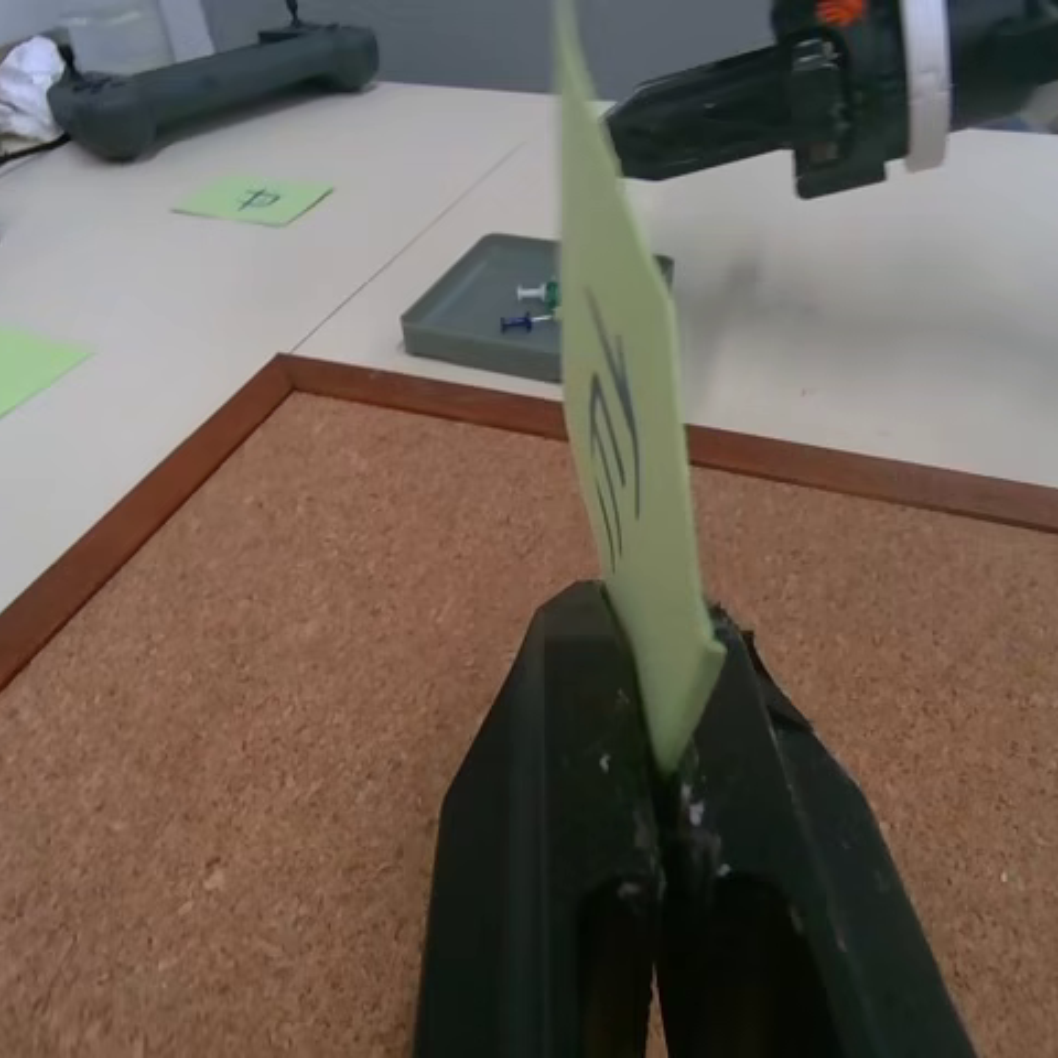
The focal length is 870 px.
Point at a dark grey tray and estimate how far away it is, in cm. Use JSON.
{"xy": [452, 320], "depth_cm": 35.5}
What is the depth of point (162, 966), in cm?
16.2
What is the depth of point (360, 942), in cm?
16.4
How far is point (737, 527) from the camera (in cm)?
24.6
